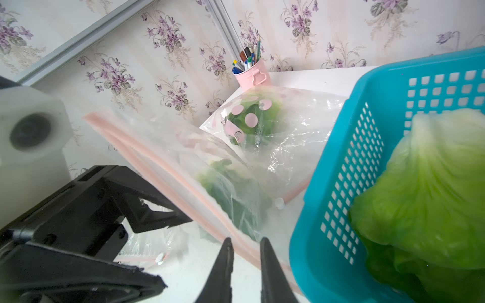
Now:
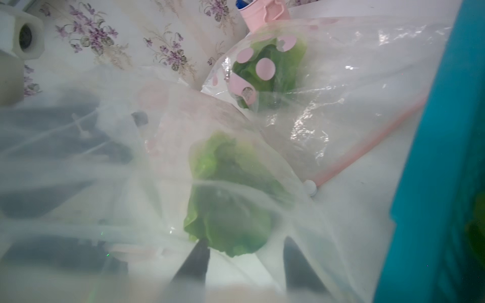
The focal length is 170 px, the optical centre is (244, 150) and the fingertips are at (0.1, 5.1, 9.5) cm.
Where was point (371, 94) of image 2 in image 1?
[320, 141]
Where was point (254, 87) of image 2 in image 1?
[243, 131]
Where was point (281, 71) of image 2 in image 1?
[262, 122]
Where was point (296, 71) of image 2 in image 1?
[271, 122]
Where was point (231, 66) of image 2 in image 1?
[227, 115]
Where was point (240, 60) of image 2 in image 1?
[234, 112]
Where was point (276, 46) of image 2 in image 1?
[259, 105]
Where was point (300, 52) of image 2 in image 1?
[275, 110]
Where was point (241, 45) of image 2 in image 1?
[235, 102]
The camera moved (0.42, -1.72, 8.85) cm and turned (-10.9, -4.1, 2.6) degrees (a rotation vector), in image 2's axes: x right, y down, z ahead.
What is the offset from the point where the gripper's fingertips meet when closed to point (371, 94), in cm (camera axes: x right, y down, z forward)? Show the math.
Match in image 1: (320, 141)
Lens distortion: small
Without the rotation = (320, 141) rotated by (10.9, 4.1, -2.6) degrees = (337, 103)
Parallax in x = 337 - 371 = -34 px
Pixels from centre = 337 - 244 = 93 px
Depth = (focal length * move right - pixels from centre * move ahead) / parallax = (170 * 0.42 - 93 * 8.85) / (-34) = (71.4 - 823.05) / (-34) = -751.65 / (-34) = 22.1 cm
Right of the camera ≈ 16.5 cm
Down from the camera ≈ -6.8 cm
Offset = (right, down, depth) - fingertips = (16.5, -6.8, 22.1) - (0.1, 5.1, 9.5) = (16.4, -11.9, 12.6) cm
Would closing now pinch that exact spot? no
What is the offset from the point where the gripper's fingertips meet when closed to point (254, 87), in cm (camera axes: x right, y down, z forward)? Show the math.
Match in image 1: (243, 131)
Lens distortion: small, but non-square pixels can throw off triangulation
Depth ≈ 22.8 cm
Right of the camera ≈ 1.3 cm
Down from the camera ≈ -7.9 cm
Offset = (right, down, depth) - fingertips = (1.3, -7.9, 22.8) - (0.1, 5.1, 9.5) = (1.2, -13.0, 13.3) cm
Would closing now pinch that exact spot? no
